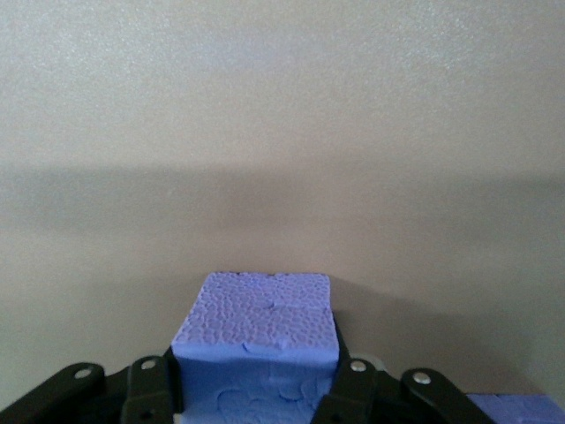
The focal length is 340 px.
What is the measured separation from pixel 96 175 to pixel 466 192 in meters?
0.167

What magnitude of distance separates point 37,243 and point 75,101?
0.073 meters

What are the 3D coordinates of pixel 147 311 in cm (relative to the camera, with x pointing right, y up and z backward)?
(-7.0, -4.9, -17.4)

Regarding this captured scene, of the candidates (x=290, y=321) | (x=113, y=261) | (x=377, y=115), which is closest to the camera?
(x=290, y=321)

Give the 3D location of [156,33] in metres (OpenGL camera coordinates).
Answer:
(-0.053, 0.075, -0.139)

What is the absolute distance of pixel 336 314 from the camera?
0.168 m

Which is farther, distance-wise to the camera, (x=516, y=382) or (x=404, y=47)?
(x=516, y=382)

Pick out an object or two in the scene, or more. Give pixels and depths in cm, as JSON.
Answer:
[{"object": "held purple-blue block", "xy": [256, 332], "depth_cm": 11.5}]

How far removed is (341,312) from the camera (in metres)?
0.168

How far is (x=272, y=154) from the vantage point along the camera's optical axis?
14.9cm

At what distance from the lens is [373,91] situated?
14.1 centimetres

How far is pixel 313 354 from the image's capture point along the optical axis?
0.108 metres

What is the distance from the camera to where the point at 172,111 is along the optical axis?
147 millimetres

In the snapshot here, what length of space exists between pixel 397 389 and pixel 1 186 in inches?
7.54

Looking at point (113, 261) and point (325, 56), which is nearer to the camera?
point (325, 56)

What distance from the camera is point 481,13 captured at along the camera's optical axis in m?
0.132

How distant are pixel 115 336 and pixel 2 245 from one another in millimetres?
72

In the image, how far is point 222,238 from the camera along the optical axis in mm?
161
